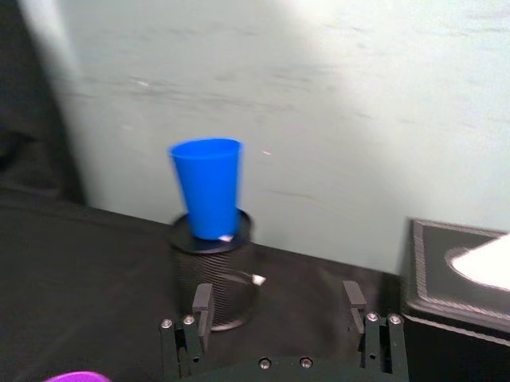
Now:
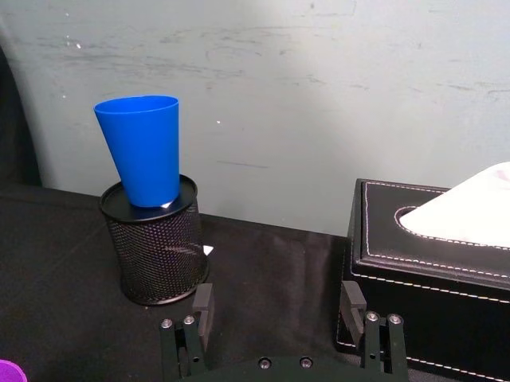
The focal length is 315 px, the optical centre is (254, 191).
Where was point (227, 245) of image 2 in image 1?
[276, 276]
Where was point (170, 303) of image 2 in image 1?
[223, 330]
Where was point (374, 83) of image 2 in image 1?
[424, 118]
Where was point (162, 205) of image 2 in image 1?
[220, 237]
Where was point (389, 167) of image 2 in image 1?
[439, 201]
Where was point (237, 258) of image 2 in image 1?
[286, 289]
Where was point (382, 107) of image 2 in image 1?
[432, 142]
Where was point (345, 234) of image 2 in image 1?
[393, 270]
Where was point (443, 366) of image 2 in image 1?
out of view
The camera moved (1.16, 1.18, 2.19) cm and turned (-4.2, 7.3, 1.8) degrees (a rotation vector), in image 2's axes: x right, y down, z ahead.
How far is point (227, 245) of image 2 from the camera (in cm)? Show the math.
Same point in image 1: (276, 276)
Lens distortion: small
Without the rotation = (276, 276) rotated by (4.2, -7.3, -1.8) degrees = (238, 251)
Shift in x = 238 - 227 = 11 px
Pixels from centre = 238 - 254 = -16 px
Depth = (focal length × move right - pixels from centre × move ahead) / shift = (315 × 1.16 - (-16) × 2.19) / 11 = (365.4 - (-35.04)) / 11 = 400.44 / 11 = 36.4 cm
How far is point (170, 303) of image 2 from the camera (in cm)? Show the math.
Same point in image 1: (223, 330)
Lens distortion: small
Without the rotation = (223, 330) rotated by (4.2, -7.3, -1.8) degrees = (187, 307)
Shift in x = 187 - 170 = 17 px
Pixels from centre = 187 - 254 = -67 px
Depth = (focal length × move right - pixels from centre × move ahead) / shift = (315 × 1.16 - (-67) × 2.19) / 17 = (365.4 - (-146.73)) / 17 = 512.13 / 17 = 30.1 cm
